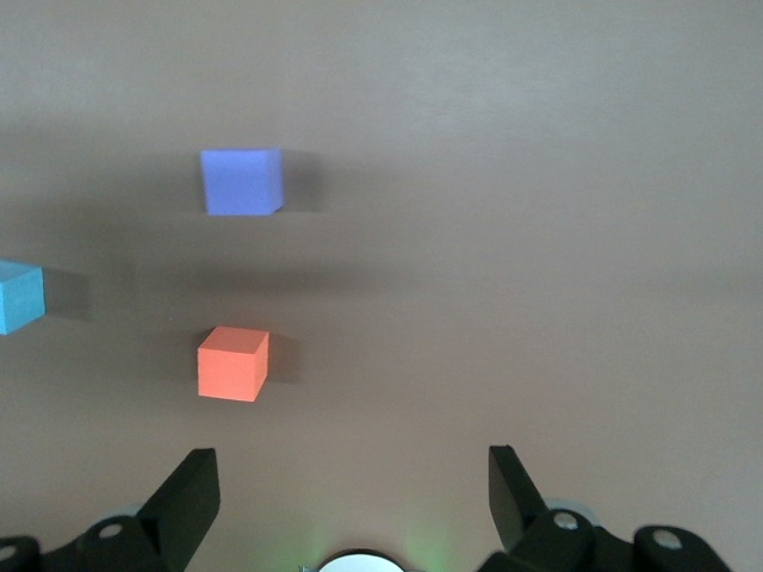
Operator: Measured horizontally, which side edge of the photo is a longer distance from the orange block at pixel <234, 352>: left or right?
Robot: right
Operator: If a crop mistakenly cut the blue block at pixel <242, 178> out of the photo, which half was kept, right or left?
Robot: right
